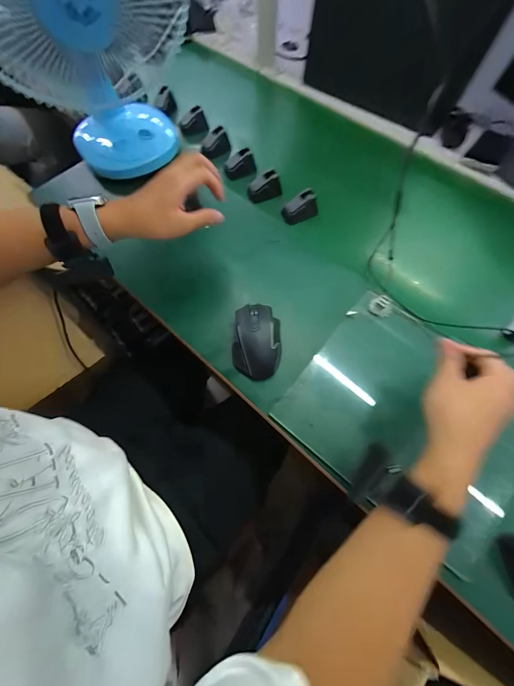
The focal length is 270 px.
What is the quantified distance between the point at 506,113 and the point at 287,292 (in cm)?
67.7

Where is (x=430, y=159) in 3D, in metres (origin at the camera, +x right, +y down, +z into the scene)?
(0.403, -0.427, 0.639)

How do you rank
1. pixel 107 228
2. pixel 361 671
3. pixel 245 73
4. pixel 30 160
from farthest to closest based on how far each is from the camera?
1. pixel 30 160
2. pixel 245 73
3. pixel 107 228
4. pixel 361 671

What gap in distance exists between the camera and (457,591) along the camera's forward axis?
12.55 inches

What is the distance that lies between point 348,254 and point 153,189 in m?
0.36

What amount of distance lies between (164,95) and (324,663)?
3.350 feet

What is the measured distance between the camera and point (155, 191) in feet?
1.17

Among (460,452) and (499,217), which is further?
(499,217)

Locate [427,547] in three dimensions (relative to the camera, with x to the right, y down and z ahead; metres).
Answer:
(0.145, 0.173, 0.233)

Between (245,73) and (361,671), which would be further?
(245,73)

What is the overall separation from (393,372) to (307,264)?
0.850 feet

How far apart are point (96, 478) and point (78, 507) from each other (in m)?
0.04

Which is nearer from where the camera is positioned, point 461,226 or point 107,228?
point 107,228

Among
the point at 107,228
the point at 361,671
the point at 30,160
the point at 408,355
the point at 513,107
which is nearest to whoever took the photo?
the point at 361,671

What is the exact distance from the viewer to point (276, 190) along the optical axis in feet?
1.85

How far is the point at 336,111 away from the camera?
0.71 metres

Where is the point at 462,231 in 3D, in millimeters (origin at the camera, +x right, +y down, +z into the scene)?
(540, -294, 723)

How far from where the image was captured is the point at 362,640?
0.23 meters

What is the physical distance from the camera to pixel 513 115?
0.62 m

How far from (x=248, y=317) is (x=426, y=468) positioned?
289mm

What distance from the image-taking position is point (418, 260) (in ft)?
2.78

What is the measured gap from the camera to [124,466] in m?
0.38

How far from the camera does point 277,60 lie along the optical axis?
2.583 ft
